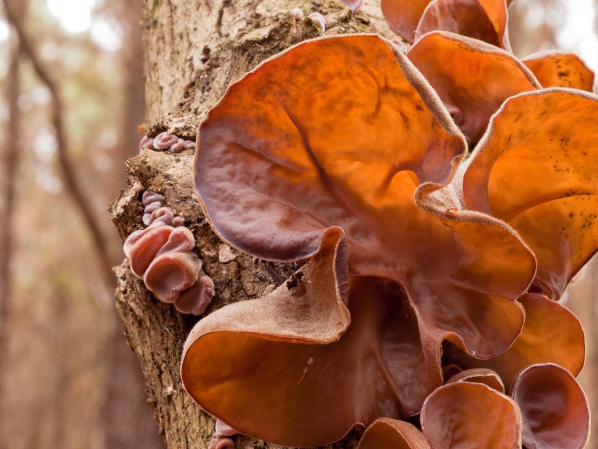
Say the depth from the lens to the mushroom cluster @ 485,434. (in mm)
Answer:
198 millimetres.
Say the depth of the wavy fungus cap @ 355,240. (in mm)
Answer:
217 millimetres.
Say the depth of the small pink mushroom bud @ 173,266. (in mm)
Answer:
226 millimetres.
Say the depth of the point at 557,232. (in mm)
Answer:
230 millimetres.
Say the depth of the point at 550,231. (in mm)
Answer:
230 millimetres.
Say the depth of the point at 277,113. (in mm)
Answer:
210 millimetres.
